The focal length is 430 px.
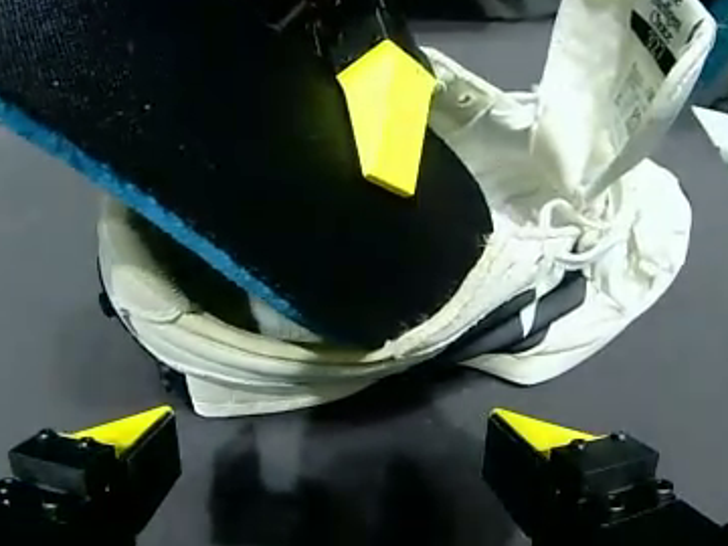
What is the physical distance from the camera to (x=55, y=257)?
0.20 m

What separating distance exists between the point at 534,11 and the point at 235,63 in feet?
1.30

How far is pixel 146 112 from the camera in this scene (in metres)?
0.07

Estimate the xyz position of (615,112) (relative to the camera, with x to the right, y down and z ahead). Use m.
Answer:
(0.088, -0.055, 0.123)

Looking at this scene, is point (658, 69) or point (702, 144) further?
point (702, 144)

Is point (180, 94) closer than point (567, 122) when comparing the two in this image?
Yes

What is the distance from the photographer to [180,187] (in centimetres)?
7.0

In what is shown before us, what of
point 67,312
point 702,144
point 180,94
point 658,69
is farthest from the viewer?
point 702,144

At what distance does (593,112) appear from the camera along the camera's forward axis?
13.1 cm

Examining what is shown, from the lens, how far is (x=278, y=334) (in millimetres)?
125

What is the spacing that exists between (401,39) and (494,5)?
0.32m

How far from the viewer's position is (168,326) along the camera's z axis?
4.56 inches

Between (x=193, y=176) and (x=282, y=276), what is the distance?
0.089 feet

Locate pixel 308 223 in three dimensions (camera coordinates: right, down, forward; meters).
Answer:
(-0.012, -0.011, 0.092)

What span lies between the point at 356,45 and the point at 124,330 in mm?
174

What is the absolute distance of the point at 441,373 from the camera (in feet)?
0.65

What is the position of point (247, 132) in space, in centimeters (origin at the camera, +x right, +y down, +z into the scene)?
(-2.4, -2.9, 8.3)

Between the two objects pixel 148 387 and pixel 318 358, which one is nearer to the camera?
pixel 318 358

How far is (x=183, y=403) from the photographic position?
18.2 cm

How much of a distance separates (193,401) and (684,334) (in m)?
0.28

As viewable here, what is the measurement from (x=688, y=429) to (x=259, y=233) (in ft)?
0.86

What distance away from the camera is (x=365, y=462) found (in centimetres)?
17.9

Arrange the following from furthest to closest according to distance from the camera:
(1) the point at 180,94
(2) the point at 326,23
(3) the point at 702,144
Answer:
(3) the point at 702,144 > (2) the point at 326,23 > (1) the point at 180,94
